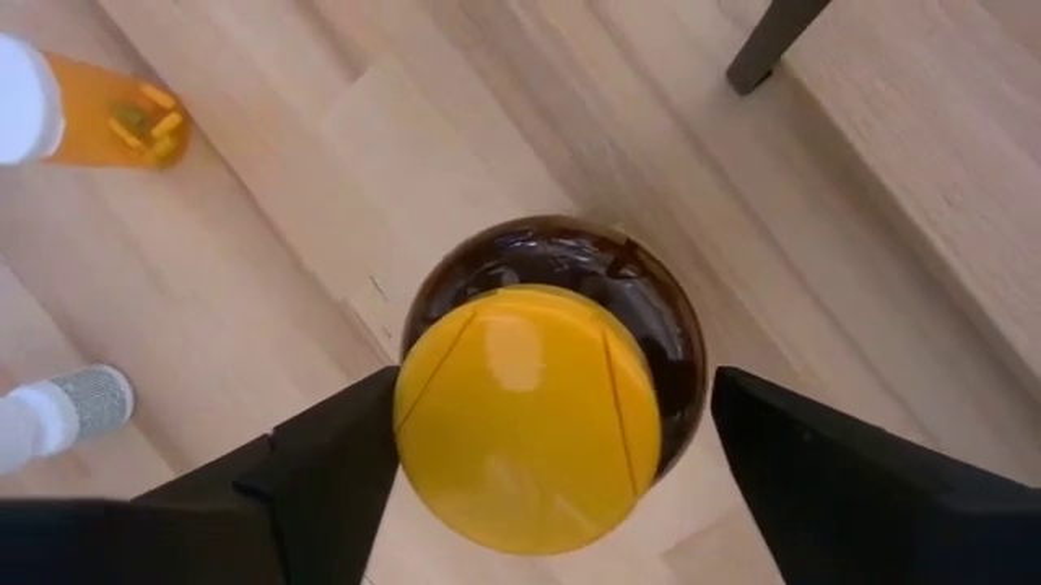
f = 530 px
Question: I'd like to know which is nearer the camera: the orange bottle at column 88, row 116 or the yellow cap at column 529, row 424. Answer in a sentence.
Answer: Comparing how far the orange bottle at column 88, row 116 and the yellow cap at column 529, row 424 are from the camera, the nearer is the yellow cap.

